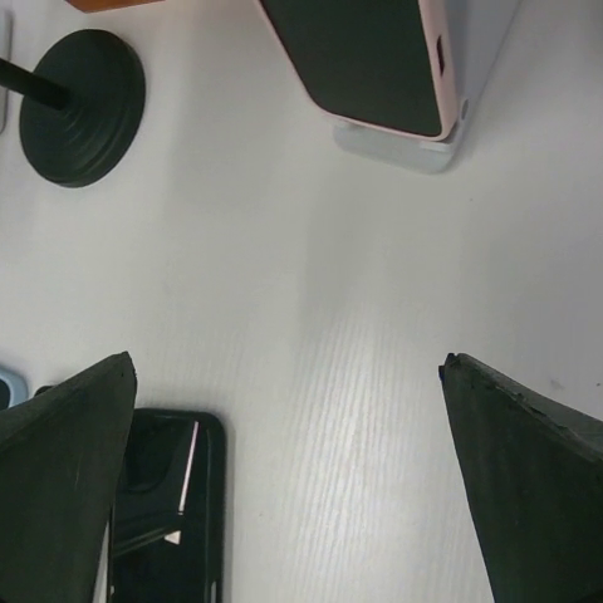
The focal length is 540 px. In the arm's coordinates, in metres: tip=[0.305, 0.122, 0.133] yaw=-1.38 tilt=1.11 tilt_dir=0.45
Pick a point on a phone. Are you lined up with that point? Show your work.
Phone: at (367, 57)
Going straight down, the gripper lands at: (410, 376)
Offset right in the picture ≈ 0.007 m (measured parallel to the ground, though from here the point appears left of the landing spot)
Offset up in the picture ≈ 0.122 m
Picture right, in the arm's axes = (cos(yaw), sin(yaw)) = (cos(-1.38), sin(-1.38)) = (0.190, -0.982)
Picture up, in the arm's axes = (-sin(yaw), cos(yaw)) = (0.982, 0.190)
Move = offset right · picture right + offset up · picture up = 0.007 · (0.190, -0.982) + 0.122 · (0.982, 0.190) = (0.121, 0.016) m
New position = tip + move = (0.305, 0.122) + (0.121, 0.016) = (0.426, 0.138) m
Length of the move = √(0.121² + 0.016²) = 0.122 m
Lined up (within 0.02 m)? 0.122 ≥ 0.02, so no
